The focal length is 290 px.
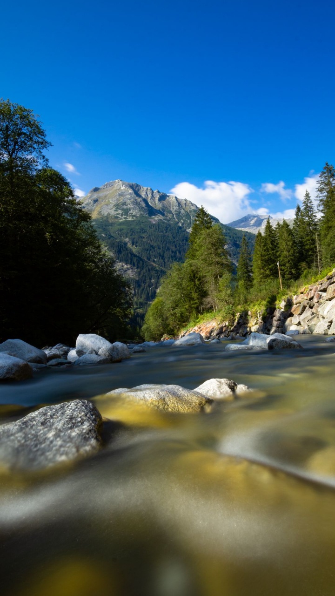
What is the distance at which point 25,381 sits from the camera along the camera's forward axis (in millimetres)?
7004

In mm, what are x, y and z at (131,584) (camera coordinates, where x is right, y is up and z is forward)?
(-169, -1361, 1382)

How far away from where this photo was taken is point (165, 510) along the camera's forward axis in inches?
76.6

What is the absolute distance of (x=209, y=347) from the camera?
16828 mm

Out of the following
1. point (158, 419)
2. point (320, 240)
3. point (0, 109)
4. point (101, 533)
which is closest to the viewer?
point (101, 533)

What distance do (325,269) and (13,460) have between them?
93.3 ft

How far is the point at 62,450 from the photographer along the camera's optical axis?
2.66 metres

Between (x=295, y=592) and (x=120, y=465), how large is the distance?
1.59m

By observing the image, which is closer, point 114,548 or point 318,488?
point 114,548

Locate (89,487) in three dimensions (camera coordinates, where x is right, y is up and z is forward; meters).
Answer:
(-0.60, -1.45, 2.22)

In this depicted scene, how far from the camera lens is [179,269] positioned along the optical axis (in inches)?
1855

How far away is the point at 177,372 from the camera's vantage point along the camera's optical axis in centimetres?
804

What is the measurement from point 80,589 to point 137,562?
299 mm

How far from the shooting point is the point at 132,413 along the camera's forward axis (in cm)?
378

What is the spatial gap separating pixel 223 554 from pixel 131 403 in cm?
262

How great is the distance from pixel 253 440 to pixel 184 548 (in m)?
1.55

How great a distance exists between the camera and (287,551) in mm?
1553

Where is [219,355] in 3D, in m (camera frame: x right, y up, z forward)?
(2.12, -2.33, 11.88)

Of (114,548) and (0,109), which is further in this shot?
(0,109)

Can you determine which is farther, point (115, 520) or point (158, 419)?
point (158, 419)

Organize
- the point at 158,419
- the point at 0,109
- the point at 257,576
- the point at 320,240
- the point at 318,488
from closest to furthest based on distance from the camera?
the point at 257,576, the point at 318,488, the point at 158,419, the point at 0,109, the point at 320,240

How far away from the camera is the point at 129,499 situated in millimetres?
2068

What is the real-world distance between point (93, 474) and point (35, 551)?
2.63 ft
